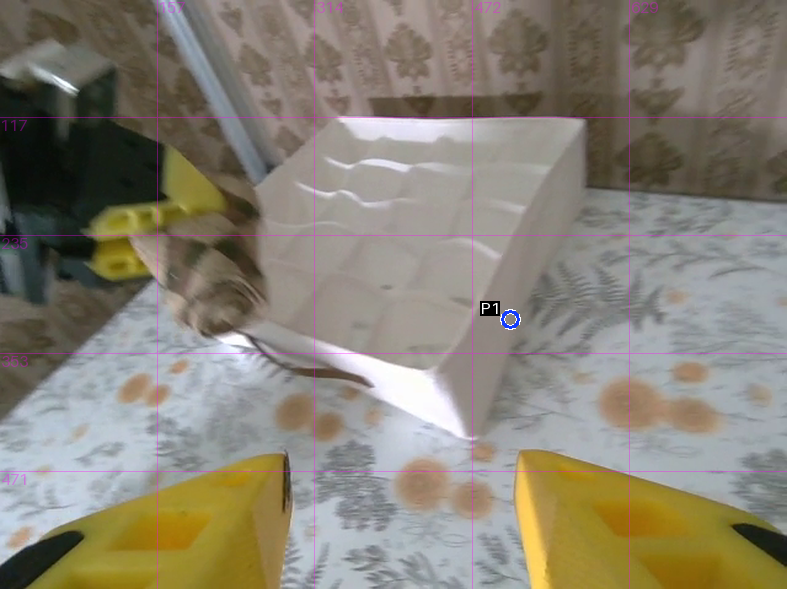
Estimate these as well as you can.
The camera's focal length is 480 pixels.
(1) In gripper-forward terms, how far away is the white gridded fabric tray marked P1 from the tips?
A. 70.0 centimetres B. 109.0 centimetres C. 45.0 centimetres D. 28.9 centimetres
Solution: D
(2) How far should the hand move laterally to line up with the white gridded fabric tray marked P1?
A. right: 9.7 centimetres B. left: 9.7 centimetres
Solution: A
